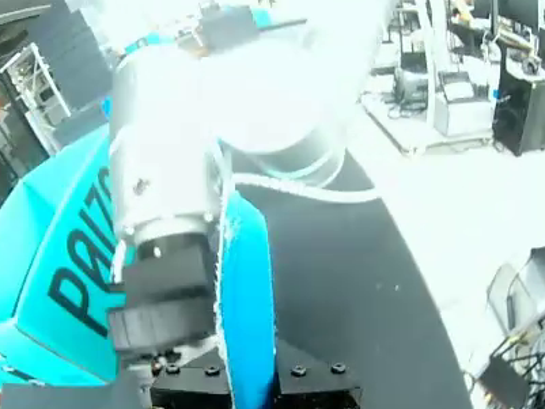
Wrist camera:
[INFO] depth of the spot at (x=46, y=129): 3.08m
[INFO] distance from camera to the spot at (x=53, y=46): 1.08m
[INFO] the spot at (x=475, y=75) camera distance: 1.67m
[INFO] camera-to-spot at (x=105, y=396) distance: 0.24m
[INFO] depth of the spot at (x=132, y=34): 4.66m
